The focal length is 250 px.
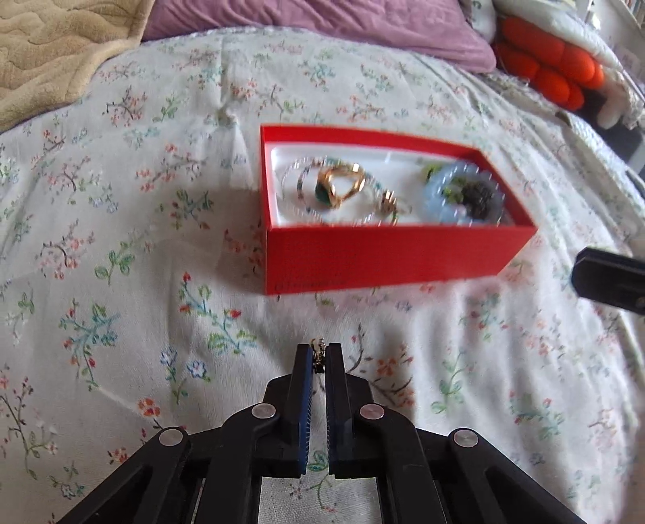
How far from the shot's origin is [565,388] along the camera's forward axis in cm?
15.3

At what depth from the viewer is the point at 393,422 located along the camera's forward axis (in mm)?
73

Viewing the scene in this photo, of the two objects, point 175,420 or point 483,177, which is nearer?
point 175,420

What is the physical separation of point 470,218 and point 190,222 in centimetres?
18.9

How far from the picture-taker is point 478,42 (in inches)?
19.83

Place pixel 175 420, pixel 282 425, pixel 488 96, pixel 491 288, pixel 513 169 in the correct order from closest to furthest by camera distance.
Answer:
1. pixel 282 425
2. pixel 175 420
3. pixel 491 288
4. pixel 513 169
5. pixel 488 96

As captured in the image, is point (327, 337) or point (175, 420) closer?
point (175, 420)

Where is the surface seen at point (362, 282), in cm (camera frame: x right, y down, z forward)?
(2.4, 0.7, 17.6)

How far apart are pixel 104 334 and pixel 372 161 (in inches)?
8.12

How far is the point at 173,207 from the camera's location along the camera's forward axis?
184 millimetres

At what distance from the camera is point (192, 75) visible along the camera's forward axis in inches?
10.36

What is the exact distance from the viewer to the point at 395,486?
0.170ft

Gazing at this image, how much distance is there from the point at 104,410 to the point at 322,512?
0.120 meters

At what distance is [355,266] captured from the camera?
160 mm

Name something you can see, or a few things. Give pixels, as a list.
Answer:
- small gold earring (319,350)

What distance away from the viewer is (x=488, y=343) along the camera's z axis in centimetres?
17.0

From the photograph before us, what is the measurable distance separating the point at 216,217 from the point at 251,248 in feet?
0.119

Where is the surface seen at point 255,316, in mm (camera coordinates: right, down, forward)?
(-37, 25, 160)
